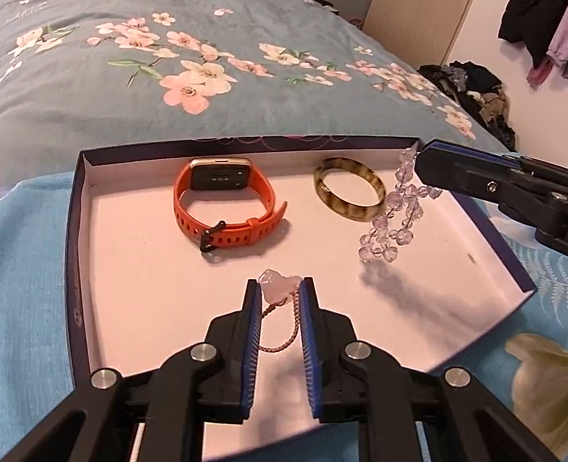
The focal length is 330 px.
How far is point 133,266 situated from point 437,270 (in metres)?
0.21

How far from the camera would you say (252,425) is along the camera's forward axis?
137mm

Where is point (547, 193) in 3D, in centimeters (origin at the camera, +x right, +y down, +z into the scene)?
(10.2, -1.2, 9.6)

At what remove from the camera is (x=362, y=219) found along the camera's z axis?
0.799 feet

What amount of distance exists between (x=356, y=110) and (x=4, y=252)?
55.0 centimetres

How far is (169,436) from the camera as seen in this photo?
0.175 feet

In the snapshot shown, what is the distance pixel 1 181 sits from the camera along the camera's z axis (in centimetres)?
24.9

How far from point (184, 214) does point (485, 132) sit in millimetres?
817

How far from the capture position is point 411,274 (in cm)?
22.2

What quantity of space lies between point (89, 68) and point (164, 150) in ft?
1.00

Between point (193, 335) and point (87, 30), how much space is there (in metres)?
0.61

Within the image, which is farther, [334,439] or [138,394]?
[334,439]

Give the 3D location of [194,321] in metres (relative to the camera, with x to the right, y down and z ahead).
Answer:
(-0.047, 0.049, 0.164)

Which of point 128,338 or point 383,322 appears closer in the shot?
point 128,338

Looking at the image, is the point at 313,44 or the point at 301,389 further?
the point at 313,44

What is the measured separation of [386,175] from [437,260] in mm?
96

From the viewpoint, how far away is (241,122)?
41.3 centimetres

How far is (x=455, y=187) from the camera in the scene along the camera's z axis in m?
0.14

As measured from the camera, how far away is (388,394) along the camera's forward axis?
0.07m

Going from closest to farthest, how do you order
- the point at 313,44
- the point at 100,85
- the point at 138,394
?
the point at 138,394, the point at 100,85, the point at 313,44

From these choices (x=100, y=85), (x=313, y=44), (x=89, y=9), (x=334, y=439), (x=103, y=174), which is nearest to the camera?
(x=334, y=439)

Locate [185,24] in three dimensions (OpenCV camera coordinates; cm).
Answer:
(-24.0, -49.8, 65.6)

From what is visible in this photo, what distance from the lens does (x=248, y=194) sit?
231mm
